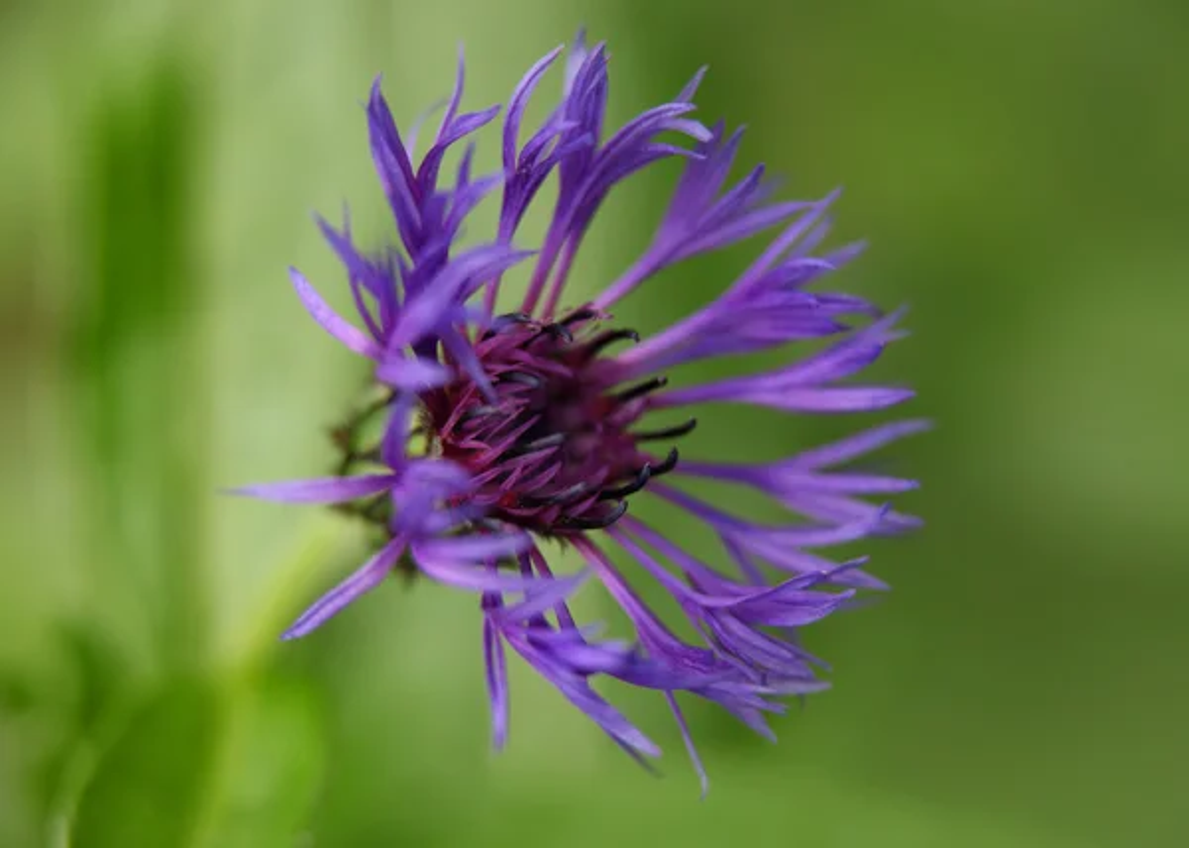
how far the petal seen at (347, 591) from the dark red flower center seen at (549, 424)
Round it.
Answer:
1 in
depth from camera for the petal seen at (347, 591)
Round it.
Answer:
5 in
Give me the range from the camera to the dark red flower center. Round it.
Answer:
6 in
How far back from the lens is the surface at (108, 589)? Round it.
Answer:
7 in
